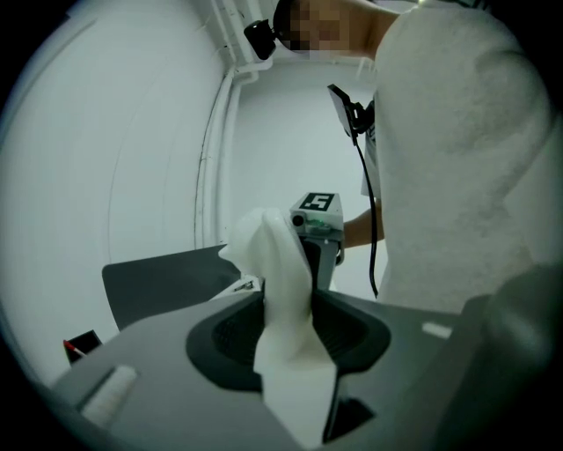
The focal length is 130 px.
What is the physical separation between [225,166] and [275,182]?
40.5 cm

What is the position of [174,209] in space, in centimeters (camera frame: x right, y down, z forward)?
(-56.5, -8.5, 58.0)

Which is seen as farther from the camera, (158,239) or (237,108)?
(237,108)

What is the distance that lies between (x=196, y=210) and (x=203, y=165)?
0.950 ft

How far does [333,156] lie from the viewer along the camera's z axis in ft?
3.13

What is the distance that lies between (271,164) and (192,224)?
0.73 meters

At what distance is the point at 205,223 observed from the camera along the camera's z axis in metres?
0.72

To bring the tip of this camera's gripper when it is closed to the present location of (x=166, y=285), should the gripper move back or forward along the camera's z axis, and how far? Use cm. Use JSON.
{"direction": "forward", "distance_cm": 20.0}

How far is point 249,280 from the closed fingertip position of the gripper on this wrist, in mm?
698

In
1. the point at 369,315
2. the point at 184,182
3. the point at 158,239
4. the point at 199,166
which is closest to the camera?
the point at 369,315

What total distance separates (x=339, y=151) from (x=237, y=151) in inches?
33.96

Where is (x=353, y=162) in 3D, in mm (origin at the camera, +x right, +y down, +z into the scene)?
(568, -506, 934)

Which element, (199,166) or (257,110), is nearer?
(199,166)

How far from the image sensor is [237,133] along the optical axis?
3.357 ft

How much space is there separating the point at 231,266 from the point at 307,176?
819 millimetres

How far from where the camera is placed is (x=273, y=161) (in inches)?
39.56

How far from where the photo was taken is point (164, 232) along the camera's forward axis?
1.719 ft

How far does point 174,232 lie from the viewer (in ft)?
1.91

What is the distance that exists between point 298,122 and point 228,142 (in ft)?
2.05

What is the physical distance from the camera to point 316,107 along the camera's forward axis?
0.97m

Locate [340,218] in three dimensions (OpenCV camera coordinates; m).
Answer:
(0.089, -0.011, 0.191)

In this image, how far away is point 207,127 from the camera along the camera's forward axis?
734 mm

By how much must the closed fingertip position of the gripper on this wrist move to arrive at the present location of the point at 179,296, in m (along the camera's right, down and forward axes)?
(-0.356, 0.186, 0.237)

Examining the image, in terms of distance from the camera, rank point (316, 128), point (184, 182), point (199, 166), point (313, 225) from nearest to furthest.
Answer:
point (313, 225) < point (184, 182) < point (199, 166) < point (316, 128)

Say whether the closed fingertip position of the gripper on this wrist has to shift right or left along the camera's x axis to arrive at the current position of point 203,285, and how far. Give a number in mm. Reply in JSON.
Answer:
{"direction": "left", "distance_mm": 332}

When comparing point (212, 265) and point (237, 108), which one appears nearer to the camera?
point (212, 265)

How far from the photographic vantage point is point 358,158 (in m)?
0.93
